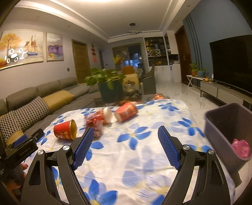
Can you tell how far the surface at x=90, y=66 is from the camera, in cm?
The depth is 341.6 centimetres.

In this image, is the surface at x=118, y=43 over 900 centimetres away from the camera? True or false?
false

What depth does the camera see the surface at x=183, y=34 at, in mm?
Approximately 2463 millimetres.

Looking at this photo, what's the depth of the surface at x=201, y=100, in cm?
162.0 centimetres or so.

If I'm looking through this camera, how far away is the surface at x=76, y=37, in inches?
Approximately 94.7 inches.

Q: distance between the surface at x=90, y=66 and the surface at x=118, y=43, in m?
Estimated: 2.244 metres.

